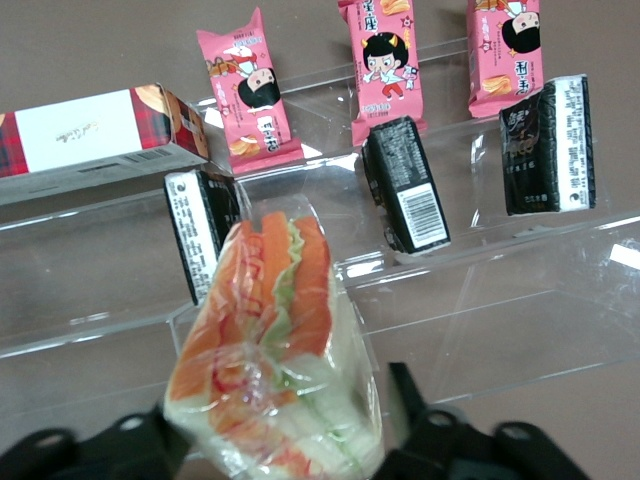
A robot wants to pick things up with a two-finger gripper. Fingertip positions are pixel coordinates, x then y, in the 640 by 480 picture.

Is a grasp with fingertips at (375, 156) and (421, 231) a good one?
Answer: No

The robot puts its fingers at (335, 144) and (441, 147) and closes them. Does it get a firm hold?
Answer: Yes

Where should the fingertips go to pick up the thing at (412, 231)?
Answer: [[356, 206], [442, 194]]

